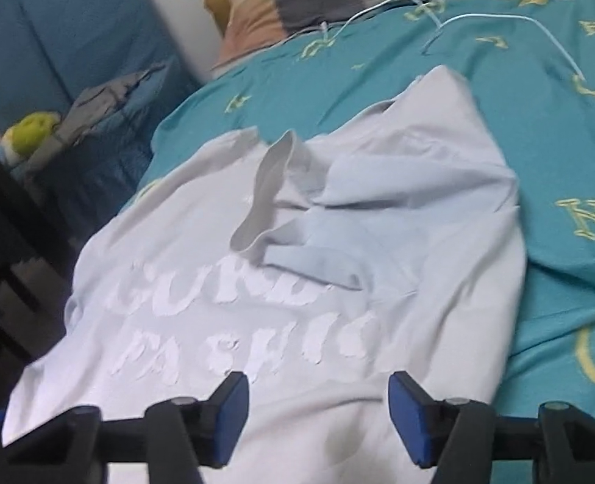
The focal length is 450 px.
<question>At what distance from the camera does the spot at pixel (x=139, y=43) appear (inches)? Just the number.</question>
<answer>45.5</answer>
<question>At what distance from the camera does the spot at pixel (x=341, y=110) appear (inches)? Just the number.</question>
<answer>19.8</answer>
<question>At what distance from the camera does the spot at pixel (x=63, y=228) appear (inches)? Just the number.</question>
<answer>41.4</answer>
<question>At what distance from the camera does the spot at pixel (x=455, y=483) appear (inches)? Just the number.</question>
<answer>2.4</answer>
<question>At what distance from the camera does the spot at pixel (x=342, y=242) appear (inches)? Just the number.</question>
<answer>11.8</answer>
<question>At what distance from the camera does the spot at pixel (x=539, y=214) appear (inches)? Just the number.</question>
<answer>11.1</answer>
